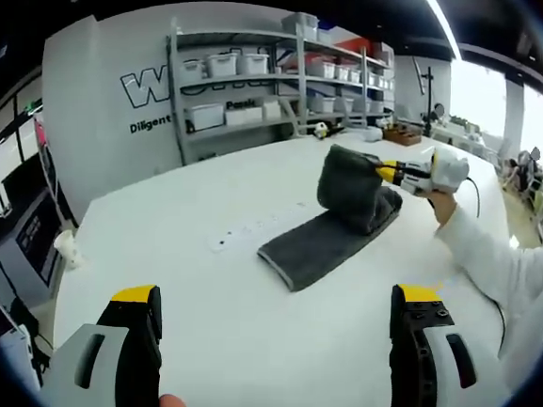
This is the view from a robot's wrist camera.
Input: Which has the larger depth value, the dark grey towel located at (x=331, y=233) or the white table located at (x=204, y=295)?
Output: The dark grey towel.
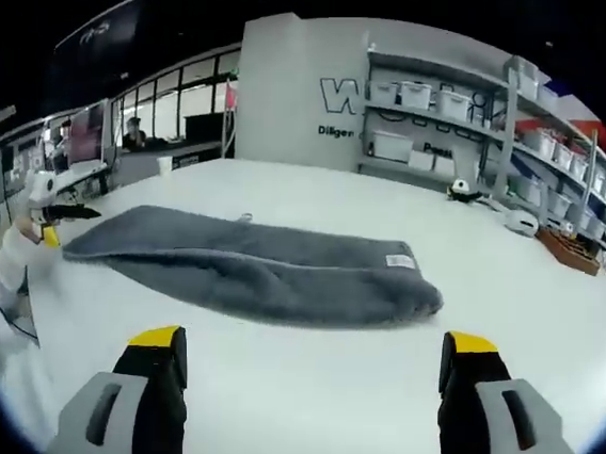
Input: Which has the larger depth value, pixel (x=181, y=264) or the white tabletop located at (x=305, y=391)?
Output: Pixel (x=181, y=264).
